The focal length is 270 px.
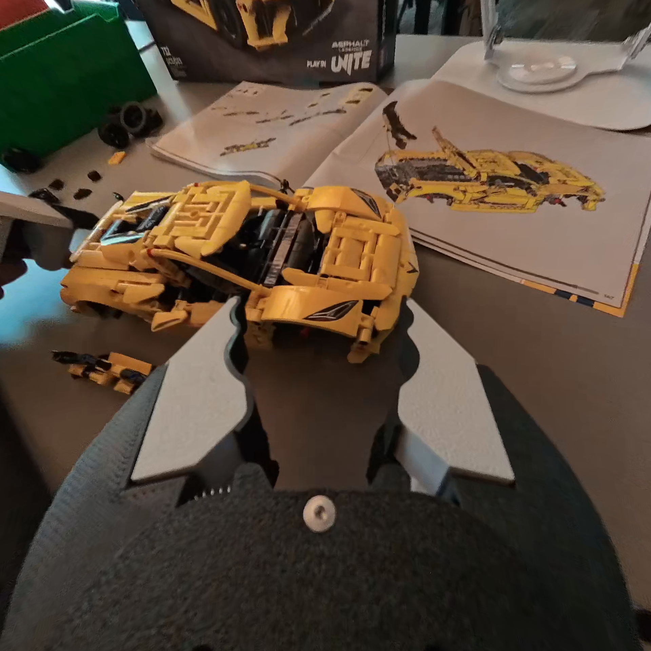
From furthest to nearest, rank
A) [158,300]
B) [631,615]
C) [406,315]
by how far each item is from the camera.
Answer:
[158,300]
[406,315]
[631,615]

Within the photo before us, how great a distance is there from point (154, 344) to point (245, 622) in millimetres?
221

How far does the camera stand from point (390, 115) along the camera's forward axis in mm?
280

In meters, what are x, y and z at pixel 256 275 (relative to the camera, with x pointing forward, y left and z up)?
(0.175, 0.044, 0.032)

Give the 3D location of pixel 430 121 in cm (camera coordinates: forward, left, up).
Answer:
(27.3, -10.5, 20.4)

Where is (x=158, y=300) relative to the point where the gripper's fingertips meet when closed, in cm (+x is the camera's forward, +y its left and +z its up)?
(3.4, 11.3, 0.2)

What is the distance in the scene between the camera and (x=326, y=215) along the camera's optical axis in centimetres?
19.2

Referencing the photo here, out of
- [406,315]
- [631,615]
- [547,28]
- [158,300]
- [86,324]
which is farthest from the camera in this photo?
[547,28]

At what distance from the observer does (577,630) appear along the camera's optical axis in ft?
0.125

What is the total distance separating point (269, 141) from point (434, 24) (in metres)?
2.572

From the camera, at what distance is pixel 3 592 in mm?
135

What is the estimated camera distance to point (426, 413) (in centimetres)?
7.3

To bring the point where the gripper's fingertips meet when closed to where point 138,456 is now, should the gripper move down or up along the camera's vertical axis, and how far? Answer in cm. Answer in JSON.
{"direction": "down", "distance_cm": 4.5}

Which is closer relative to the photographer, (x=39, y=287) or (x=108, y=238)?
(x=108, y=238)

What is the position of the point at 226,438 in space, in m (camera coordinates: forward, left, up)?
(0.067, 0.024, -0.027)

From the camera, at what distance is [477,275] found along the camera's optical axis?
0.656 feet

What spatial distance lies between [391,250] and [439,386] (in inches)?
4.66

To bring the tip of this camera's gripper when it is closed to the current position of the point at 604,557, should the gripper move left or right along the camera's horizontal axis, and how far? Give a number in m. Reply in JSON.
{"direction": "right", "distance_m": 0.049}

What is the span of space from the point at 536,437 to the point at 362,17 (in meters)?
0.457

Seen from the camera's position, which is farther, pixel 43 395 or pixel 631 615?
pixel 43 395

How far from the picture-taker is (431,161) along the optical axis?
0.844ft

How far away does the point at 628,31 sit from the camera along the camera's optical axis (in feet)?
5.232

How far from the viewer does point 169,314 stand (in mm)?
174

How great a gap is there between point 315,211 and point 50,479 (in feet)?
0.828

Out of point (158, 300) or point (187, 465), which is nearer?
point (187, 465)

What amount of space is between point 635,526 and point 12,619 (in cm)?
20.9

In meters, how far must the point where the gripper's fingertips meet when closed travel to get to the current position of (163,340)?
0.148
